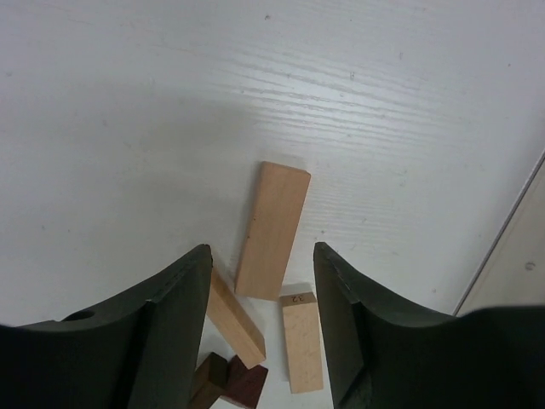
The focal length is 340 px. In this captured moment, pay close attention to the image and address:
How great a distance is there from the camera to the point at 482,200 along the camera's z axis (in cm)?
24.3

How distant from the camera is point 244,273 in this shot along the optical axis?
224mm

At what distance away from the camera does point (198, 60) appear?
199mm

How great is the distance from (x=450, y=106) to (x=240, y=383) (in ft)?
0.80

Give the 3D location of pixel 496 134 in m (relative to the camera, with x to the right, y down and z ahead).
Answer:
(0.154, -0.051, 0.232)

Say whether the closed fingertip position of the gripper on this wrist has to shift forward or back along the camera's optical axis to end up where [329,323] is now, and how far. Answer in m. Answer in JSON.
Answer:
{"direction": "back", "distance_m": 0.046}

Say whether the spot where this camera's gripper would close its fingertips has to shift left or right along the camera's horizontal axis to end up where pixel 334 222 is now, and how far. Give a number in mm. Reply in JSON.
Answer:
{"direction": "right", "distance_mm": 47}

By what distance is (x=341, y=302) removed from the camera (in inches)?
3.34

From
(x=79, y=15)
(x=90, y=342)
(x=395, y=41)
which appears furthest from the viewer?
(x=395, y=41)

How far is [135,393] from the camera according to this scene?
0.07 metres

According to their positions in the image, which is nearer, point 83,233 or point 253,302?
point 83,233

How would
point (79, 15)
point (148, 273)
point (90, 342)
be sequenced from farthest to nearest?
1. point (148, 273)
2. point (79, 15)
3. point (90, 342)

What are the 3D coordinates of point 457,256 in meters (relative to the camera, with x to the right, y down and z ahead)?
(0.139, 0.038, 0.252)

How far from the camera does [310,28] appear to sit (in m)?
0.20

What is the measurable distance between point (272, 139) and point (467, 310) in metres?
0.21

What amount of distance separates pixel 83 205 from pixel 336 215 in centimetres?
16.6

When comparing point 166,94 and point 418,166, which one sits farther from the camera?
point 418,166

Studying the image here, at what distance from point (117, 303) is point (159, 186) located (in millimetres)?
142

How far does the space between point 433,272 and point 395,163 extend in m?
0.09

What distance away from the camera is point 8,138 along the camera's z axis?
19.9 cm

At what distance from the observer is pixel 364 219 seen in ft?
0.78

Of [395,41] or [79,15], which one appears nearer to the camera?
[79,15]

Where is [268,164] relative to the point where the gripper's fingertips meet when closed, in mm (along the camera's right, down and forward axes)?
(2, -45, 58)

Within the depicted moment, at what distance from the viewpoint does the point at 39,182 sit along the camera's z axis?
0.21 meters

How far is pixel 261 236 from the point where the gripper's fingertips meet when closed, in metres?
0.07

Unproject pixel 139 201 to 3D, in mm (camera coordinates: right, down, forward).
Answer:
(-87, -4, 216)
